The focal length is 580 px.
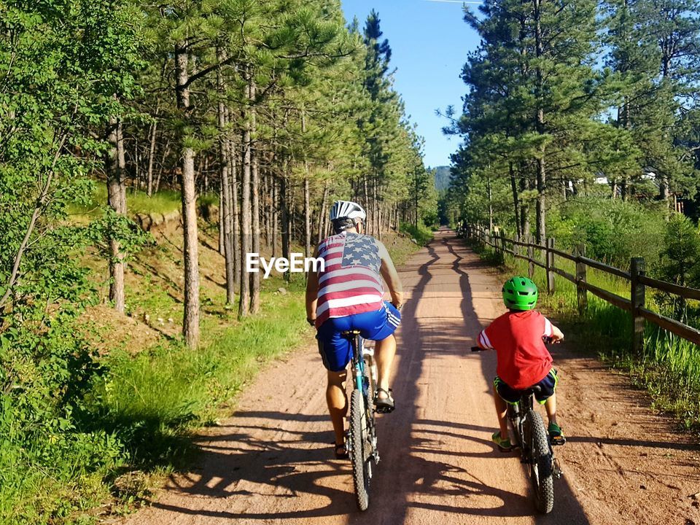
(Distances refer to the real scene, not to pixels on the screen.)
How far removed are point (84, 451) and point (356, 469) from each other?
227 centimetres

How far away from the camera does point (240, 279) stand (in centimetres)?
1480

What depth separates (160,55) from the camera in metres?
9.39

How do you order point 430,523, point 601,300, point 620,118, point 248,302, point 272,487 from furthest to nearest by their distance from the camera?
point 620,118 > point 248,302 > point 601,300 > point 272,487 > point 430,523

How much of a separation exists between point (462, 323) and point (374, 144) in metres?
22.8

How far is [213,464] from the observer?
503 centimetres

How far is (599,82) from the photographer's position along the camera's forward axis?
2066cm

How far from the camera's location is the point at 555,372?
13.5 feet

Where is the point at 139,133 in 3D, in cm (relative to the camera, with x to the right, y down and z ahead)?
(-711, -438, 1995)

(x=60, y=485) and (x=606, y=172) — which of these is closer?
(x=60, y=485)

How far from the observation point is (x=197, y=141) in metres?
9.27

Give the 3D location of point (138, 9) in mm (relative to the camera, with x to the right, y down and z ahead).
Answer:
(-2784, -3347, 7788)

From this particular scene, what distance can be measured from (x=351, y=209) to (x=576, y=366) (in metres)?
4.60

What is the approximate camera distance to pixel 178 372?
746 centimetres

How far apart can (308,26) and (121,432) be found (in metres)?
6.57

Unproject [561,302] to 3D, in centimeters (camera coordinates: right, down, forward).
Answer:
(433, 82, 1182)

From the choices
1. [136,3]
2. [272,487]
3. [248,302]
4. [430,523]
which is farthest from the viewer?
[248,302]

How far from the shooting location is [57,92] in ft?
15.9

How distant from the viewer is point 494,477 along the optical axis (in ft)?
14.3

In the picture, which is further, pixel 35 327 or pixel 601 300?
pixel 601 300

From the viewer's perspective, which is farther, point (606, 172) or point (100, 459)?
point (606, 172)

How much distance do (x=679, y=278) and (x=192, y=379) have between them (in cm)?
1073

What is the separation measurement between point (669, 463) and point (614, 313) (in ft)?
15.5
